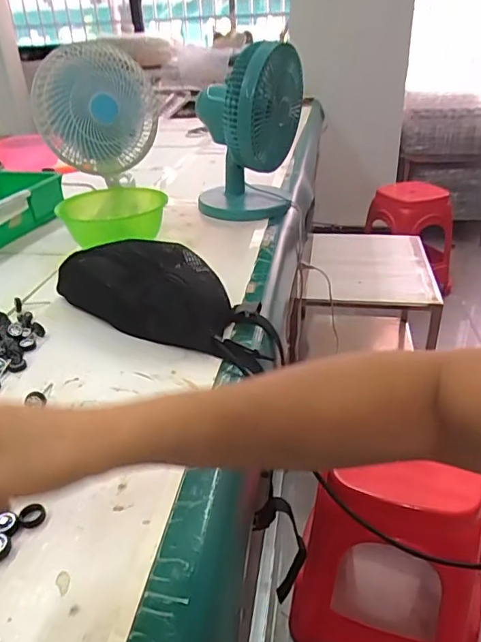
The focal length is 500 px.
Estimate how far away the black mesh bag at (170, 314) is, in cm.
65.7
